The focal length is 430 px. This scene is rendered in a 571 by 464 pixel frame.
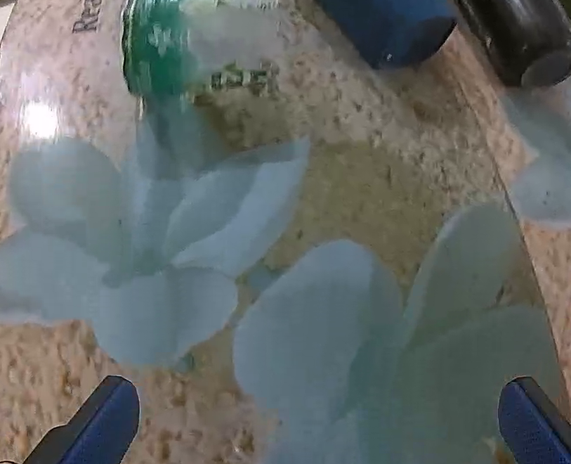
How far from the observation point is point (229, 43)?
200 millimetres

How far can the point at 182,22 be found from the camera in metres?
0.190

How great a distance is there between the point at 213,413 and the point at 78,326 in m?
0.078

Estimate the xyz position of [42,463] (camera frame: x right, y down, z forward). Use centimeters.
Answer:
(-5.1, 4.6, 6.9)

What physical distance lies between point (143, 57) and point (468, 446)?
253 millimetres

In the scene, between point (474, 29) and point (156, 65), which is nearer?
point (156, 65)

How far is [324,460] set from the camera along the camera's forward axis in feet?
0.581

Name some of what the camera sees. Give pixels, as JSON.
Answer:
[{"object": "green-printed clear cup", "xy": [201, 36]}]

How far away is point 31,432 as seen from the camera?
0.168m

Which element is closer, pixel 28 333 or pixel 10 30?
pixel 28 333

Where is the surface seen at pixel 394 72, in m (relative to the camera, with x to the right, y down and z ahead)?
(0.071, -0.108, 0.268)

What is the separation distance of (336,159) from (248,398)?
5.30 inches

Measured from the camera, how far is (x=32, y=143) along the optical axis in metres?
0.226

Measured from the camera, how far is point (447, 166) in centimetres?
24.3

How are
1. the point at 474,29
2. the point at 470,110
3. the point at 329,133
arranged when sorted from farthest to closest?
the point at 474,29 > the point at 470,110 > the point at 329,133

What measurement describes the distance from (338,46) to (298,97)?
0.057 m

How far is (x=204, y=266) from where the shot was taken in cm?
20.8

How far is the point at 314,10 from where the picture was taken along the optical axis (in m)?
0.285
